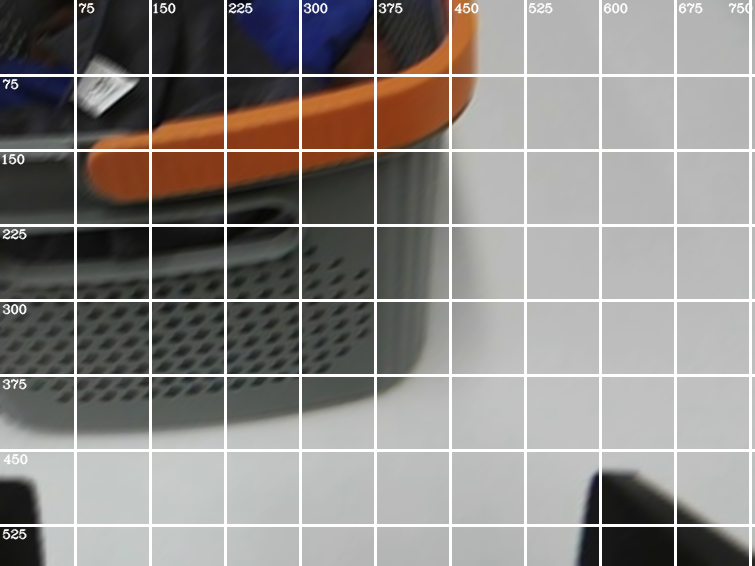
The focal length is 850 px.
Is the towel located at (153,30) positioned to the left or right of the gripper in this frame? Left
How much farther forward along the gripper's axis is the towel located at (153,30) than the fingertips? 16 inches
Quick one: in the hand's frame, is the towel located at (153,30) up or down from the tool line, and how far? Up: 2 inches
